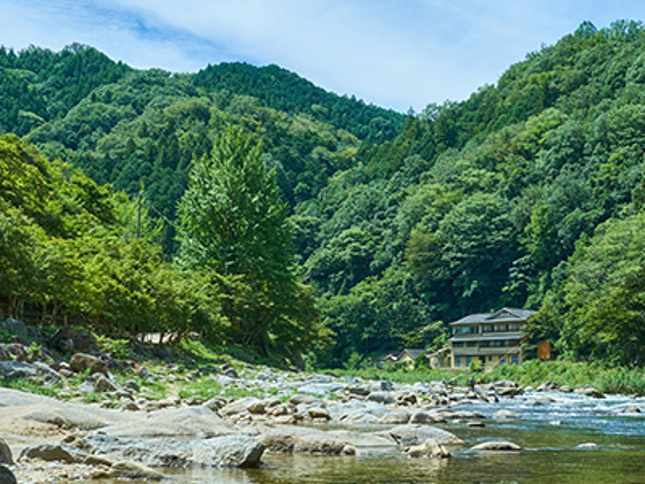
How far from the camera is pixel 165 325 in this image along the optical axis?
34278mm

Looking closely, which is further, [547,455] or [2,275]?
[2,275]

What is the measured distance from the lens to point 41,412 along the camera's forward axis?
455 inches

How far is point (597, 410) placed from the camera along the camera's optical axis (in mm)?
22895

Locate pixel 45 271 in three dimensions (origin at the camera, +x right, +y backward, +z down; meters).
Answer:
(-8.87, -25.31, 0.97)

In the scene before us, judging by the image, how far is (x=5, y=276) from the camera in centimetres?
2360

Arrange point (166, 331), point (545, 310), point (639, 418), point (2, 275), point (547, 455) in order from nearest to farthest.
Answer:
point (547, 455), point (639, 418), point (2, 275), point (166, 331), point (545, 310)

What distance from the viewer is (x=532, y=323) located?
71.8 meters

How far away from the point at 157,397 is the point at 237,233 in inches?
1127

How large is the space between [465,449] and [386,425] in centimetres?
456

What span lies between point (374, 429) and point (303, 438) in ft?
12.9

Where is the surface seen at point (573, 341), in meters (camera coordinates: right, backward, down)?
(19.35, -55.18, 7.69)

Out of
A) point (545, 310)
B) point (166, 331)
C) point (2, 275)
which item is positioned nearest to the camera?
point (2, 275)

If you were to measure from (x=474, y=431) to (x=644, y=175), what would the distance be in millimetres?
67416

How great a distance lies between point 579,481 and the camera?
8165 mm

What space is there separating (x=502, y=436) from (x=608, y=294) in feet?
117

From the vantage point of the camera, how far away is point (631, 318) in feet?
144

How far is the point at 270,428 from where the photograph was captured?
1349cm

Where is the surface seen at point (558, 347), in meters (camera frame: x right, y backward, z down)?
(21.17, -64.24, 9.51)

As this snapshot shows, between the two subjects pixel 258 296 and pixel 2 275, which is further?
pixel 258 296

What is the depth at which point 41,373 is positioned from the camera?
61.7ft

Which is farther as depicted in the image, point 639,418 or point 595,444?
point 639,418

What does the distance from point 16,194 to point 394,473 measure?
29.6 m
